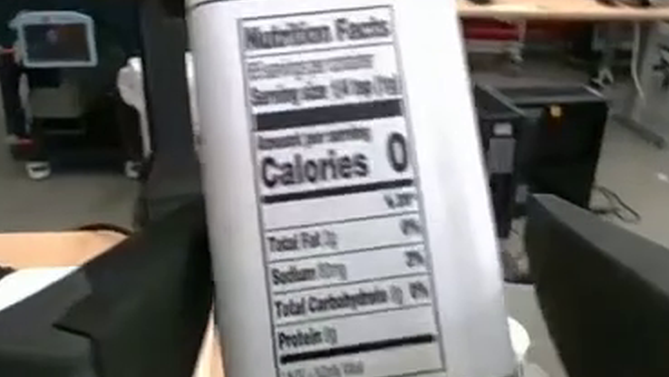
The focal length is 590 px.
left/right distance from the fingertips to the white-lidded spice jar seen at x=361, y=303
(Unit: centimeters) 0.4 cm left
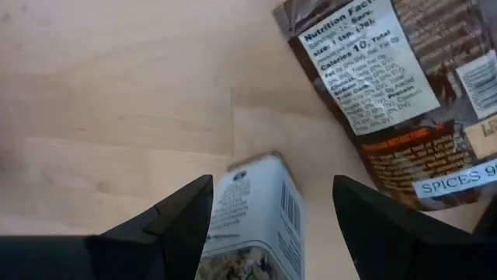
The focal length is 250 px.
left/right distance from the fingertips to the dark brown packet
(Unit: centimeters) 1.3 cm right
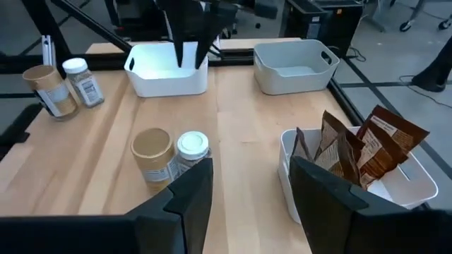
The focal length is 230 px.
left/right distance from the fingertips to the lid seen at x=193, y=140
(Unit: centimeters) 5.9 cm left
